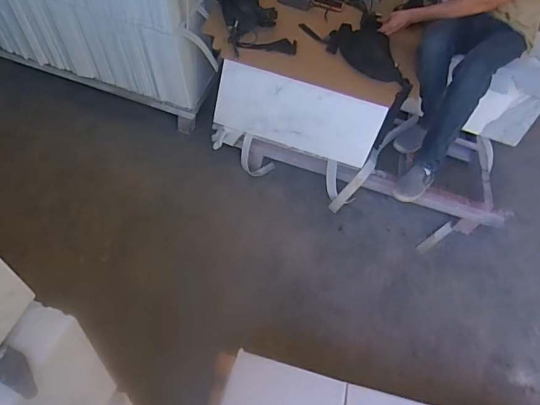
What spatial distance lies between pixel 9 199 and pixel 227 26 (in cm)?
95.6

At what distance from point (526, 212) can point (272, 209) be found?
125.5 centimetres

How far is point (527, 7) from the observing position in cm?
144.5

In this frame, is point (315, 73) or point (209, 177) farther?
point (209, 177)

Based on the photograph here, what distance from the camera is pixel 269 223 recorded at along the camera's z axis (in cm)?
165.9

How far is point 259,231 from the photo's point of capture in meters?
1.647

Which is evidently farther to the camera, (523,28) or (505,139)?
(505,139)

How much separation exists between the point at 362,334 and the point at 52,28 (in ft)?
4.995

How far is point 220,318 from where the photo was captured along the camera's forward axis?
1522 mm

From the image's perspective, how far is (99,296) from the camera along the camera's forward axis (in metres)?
1.412

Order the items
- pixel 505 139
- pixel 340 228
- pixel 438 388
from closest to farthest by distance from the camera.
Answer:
pixel 438 388 → pixel 340 228 → pixel 505 139

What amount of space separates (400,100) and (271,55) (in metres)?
0.467

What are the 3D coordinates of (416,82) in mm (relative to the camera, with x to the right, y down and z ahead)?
(523, -430, 1546)

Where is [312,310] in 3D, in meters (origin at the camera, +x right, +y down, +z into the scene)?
(0.154, 0.388, 1.544)

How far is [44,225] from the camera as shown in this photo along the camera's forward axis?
1.477 metres

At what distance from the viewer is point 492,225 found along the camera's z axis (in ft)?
5.635

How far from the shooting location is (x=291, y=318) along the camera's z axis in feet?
5.061

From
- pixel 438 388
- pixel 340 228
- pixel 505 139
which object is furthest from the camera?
pixel 505 139

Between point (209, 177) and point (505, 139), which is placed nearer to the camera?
point (209, 177)

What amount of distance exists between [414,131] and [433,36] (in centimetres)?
41.5

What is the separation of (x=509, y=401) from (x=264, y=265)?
0.936 m

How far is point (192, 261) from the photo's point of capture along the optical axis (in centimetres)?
157.0

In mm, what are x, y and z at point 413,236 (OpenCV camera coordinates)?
(576, 138, 1731)
